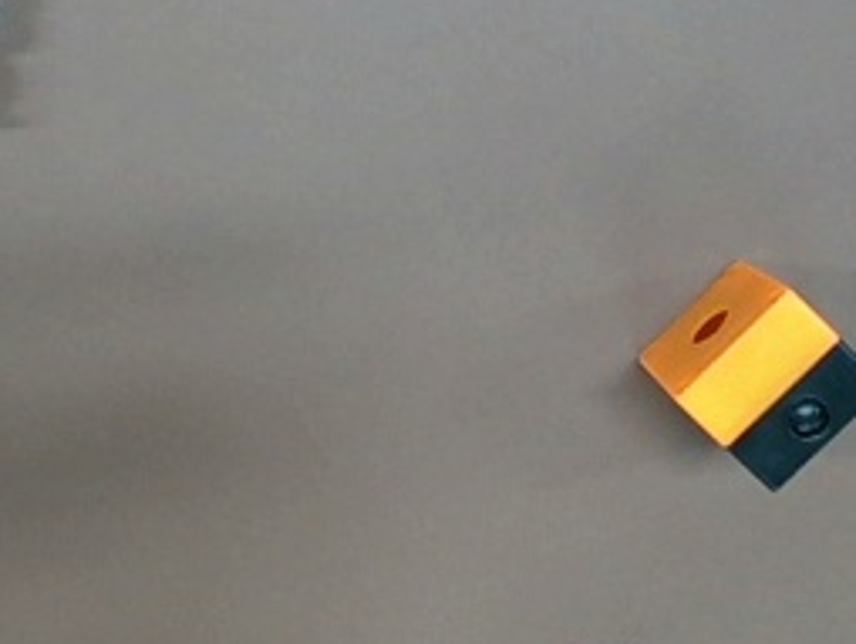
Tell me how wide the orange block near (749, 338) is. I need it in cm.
7
